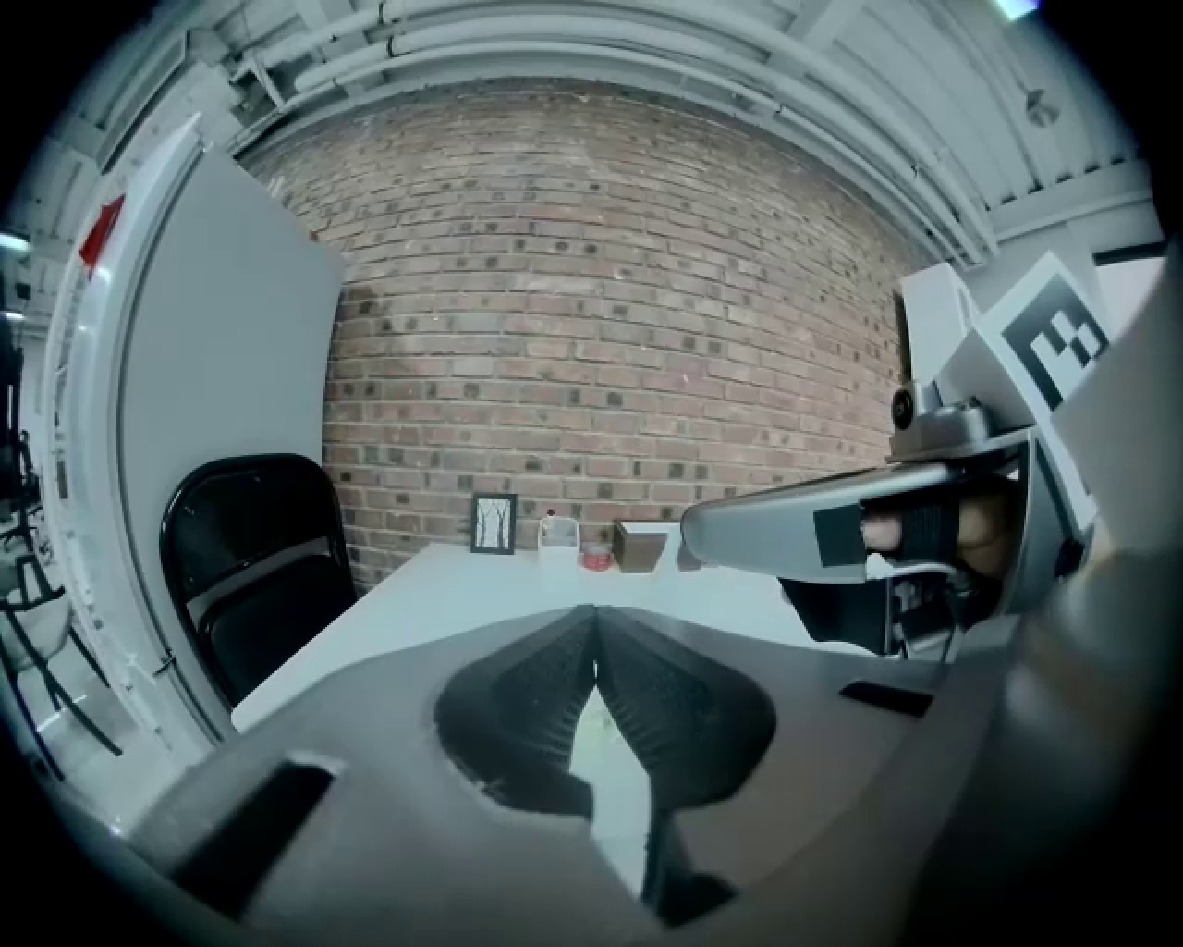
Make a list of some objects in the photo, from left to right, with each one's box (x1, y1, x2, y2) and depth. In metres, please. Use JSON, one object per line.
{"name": "black picture frame", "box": [470, 492, 518, 555], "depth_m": 0.655}
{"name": "white basket", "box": [538, 516, 580, 568], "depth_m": 0.639}
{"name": "red jar", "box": [582, 544, 612, 572], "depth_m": 0.619}
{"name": "brown box", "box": [612, 520, 667, 573], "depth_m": 0.609}

